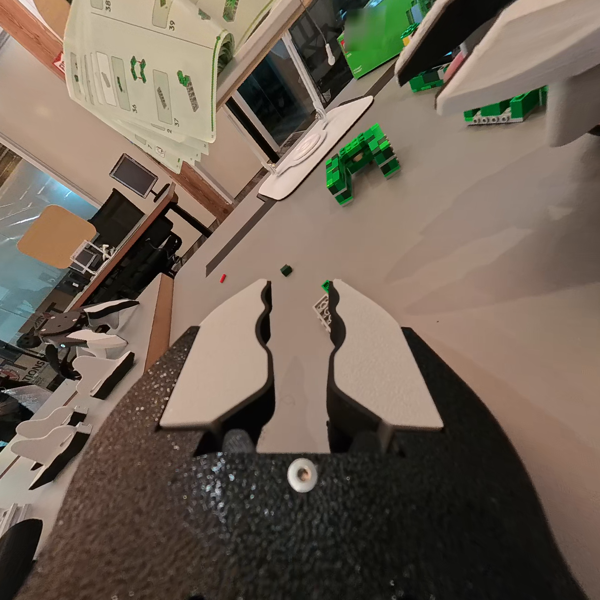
How far away does the spot at pixel (276, 161) sit from the point where this was shot, in centimeters?
It's roughly 150 cm from the lens.
Estimate how far from the lens the spot at pixel (546, 72) is. In centimeters, please.
I'd say 7 cm.
How much distance separates the camera from the spot at pixel (230, 168), in centimeters?
It's roughly 348 cm from the lens.
How much more distant than the spot at pixel (400, 429) is the spot at pixel (558, 224), in centimeters?
By about 7 cm.
